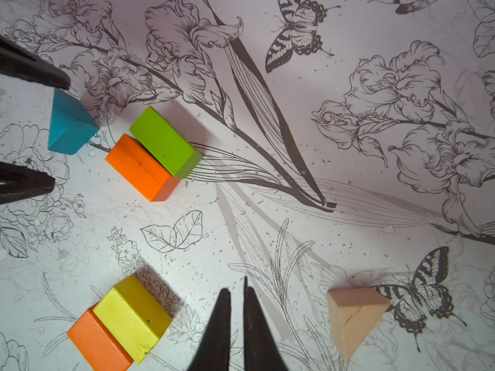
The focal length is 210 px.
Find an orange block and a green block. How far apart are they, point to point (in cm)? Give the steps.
Orange block: at (128, 157), depth ~ 19.3 cm
Green block: at (165, 144), depth ~ 19.0 cm
Offset in the image plane ~ 3.7 cm
Depth offset = 19.3 - 19.0 = 0.3 cm
Straight-line distance = sqrt(offset in the image plane**2 + depth offset**2) = sqrt(3.7**2 + 0.3**2) = 3.7 cm
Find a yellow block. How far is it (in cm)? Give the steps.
Position in the image: (128, 311)
Edges: (109, 290), (156, 342)
Apparent size = sqrt((156 - 109)**2 + (342 - 290)**2) = 70 px
Physical size ~ 5.8 cm
Depth = focal length * physical size / apparent size = 210 * 5.8 / 70 = 17.4 cm
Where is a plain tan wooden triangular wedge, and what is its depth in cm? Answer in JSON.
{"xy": [357, 307], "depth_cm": 16.8}
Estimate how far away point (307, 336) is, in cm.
19.7
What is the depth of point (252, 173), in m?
0.21
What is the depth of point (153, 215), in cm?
21.7
